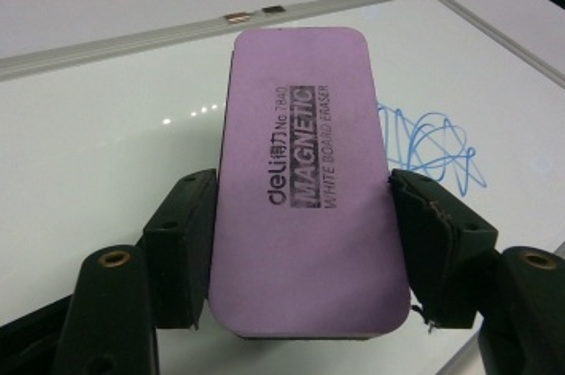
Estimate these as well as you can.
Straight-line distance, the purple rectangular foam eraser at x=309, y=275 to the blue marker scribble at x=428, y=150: 163 millimetres.
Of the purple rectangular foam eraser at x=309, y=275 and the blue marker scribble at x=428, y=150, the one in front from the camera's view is the purple rectangular foam eraser.
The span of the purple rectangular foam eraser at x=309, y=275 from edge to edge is 47 millimetres.
